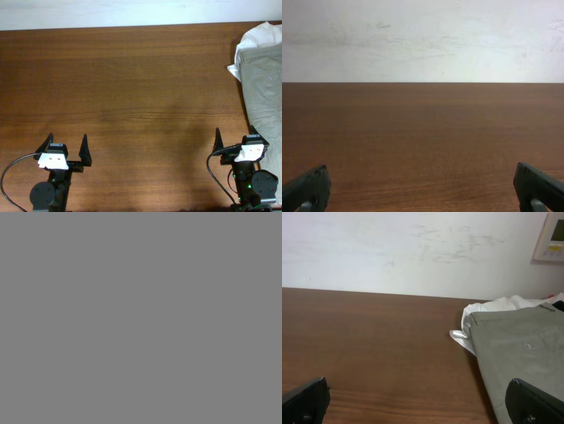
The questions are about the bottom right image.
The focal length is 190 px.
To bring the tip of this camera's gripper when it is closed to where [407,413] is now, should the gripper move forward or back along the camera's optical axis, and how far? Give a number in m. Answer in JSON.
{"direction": "forward", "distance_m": 0.174}

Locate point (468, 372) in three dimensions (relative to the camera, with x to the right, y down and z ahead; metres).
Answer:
(0.082, 0.098, 0.348)

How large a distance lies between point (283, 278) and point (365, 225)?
33.2 centimetres

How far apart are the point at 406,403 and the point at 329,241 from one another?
522 millimetres

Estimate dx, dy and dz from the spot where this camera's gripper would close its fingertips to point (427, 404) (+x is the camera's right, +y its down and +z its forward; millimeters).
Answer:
(10, 94, 188)

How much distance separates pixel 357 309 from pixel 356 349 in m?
0.18

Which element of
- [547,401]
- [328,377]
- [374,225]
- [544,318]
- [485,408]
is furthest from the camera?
[374,225]

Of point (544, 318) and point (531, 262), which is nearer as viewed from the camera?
point (544, 318)

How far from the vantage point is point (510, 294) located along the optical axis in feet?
2.20

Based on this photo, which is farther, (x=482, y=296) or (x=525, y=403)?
(x=482, y=296)

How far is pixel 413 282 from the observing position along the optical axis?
635mm

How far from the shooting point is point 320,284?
62.5 cm

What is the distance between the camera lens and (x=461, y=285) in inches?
25.45

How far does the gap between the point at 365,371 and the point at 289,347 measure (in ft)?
0.57

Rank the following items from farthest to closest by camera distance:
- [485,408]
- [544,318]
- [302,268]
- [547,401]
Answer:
1. [302,268]
2. [544,318]
3. [485,408]
4. [547,401]

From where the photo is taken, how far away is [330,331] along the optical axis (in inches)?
16.68

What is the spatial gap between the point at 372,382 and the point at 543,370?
0.969 ft

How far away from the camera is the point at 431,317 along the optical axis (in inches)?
20.32

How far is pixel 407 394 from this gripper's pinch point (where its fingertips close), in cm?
22.0

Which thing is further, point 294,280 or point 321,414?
point 294,280

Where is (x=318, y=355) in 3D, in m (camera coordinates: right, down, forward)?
(-0.200, 0.072, 0.355)

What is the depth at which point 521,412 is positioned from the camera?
8.3 centimetres

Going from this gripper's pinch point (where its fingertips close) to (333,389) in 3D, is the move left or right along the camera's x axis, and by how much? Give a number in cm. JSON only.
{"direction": "left", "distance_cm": 13.8}

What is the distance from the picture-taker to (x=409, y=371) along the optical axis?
0.34m

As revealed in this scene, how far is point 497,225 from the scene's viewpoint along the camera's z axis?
0.56 m

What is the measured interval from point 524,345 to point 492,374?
0.12 m

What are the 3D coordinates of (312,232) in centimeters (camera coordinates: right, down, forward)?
(-32.6, -25.3, 54.9)
